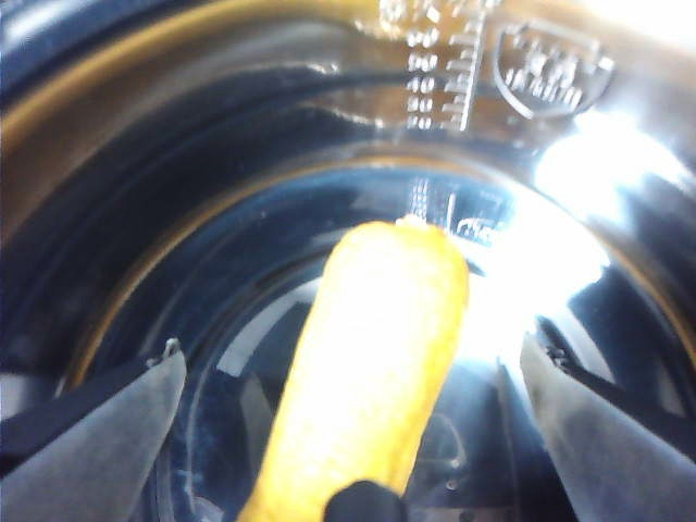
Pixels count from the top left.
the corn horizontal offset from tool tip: right: 0.5 cm
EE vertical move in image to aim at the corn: up
